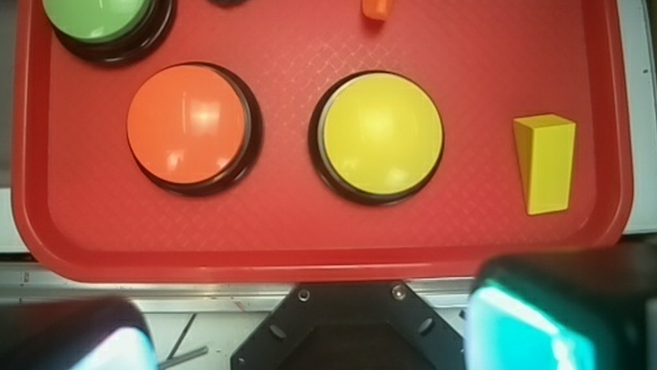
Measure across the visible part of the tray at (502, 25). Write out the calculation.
Physical span ≈ 42.4 cm
Opposite edges: (16, 65), (622, 65)
Span in the image = 622 - 16 = 606 px
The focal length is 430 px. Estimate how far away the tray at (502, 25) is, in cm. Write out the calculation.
Depth = focal length × physical span / span in the image = 430 × 42.4 / 606 = 30.1 cm
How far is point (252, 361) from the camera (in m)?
0.269
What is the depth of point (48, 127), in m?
0.297
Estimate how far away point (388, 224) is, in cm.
29.7
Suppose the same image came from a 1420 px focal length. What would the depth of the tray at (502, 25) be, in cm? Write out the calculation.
Depth = focal length × physical span / span in the image = 1420 × 42.4 / 606 = 99.4 cm
